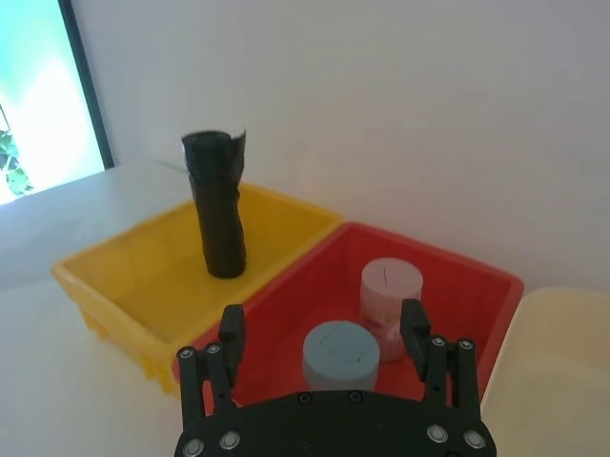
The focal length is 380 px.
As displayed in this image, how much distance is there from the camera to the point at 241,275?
44.5cm

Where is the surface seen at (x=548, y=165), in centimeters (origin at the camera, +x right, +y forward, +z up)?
(21.1, 32.4, 5.6)

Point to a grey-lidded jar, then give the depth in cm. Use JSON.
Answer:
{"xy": [342, 351], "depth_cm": 24.8}

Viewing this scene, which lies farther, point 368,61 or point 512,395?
point 368,61

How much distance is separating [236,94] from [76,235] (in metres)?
0.304

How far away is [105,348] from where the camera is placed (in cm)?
35.1

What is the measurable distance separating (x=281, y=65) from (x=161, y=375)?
0.363 meters

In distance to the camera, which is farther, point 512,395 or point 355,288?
point 355,288

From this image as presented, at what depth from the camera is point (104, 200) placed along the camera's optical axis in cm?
61.9

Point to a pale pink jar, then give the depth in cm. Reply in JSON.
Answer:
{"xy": [391, 290], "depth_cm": 30.1}

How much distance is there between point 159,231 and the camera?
42.2cm

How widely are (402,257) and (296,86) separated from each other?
0.242 meters

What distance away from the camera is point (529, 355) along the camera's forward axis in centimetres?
32.2

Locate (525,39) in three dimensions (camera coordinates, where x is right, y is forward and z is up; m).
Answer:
(0.174, 0.295, 0.151)

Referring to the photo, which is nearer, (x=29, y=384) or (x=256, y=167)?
(x=29, y=384)

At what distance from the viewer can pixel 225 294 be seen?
41.8 cm

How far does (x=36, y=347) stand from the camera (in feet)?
1.153

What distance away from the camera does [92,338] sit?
361 millimetres

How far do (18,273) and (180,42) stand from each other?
15.08 inches
